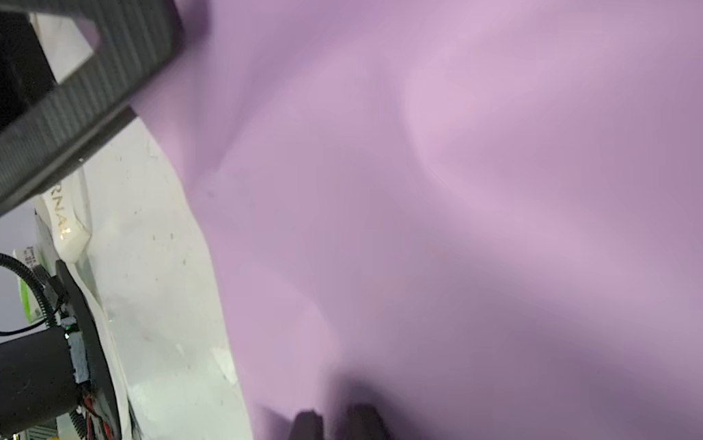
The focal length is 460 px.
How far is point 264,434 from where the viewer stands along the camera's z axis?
140mm

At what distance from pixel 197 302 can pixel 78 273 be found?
0.776 ft

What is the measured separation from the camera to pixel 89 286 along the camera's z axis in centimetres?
33.5

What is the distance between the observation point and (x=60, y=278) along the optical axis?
0.389 metres

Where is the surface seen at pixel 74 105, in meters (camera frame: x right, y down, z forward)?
(-0.053, -0.021, 0.085)

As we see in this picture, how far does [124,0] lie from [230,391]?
0.398 feet

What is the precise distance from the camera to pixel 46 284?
1.254 feet

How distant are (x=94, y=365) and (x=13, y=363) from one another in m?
0.054

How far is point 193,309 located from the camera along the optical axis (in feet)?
0.571

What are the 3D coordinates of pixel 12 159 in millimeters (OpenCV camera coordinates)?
(-67, -11, 87)

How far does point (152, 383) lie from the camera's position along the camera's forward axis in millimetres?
239

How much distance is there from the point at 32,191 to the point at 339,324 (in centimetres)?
7.0

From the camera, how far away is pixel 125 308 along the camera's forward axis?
10.28 inches

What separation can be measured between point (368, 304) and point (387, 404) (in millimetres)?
18

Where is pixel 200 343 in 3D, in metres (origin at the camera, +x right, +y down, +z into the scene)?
(-0.056, 0.042, 0.173)

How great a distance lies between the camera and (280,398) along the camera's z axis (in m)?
0.127

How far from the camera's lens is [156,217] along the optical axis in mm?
191
